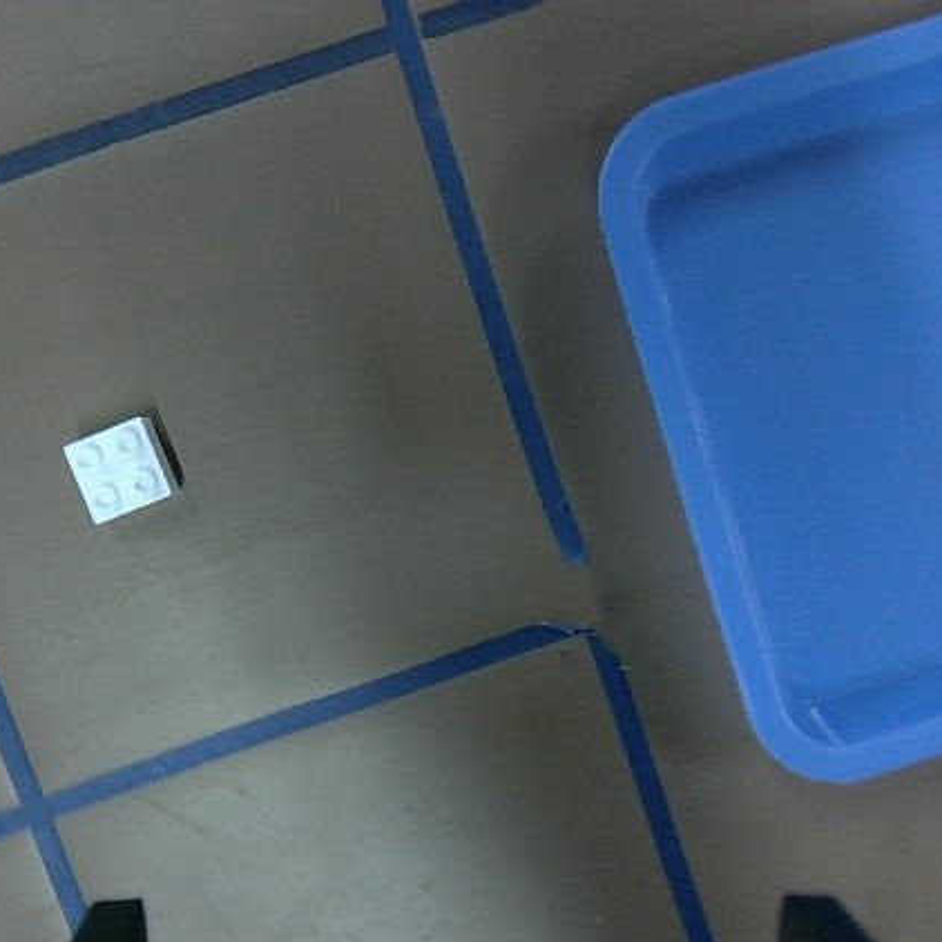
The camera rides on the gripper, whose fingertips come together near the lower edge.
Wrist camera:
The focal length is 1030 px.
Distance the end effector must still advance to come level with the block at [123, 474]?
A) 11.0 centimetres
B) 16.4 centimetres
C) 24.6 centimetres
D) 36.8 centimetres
C
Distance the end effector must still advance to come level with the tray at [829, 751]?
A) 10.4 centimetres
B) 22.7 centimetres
B
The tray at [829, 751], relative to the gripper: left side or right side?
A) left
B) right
B
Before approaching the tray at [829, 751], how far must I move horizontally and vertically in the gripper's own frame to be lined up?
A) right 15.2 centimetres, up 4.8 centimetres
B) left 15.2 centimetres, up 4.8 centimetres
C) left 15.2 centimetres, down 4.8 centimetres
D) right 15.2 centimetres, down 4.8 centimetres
D
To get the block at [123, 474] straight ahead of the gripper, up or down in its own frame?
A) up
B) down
A
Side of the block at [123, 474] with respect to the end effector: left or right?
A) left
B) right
A
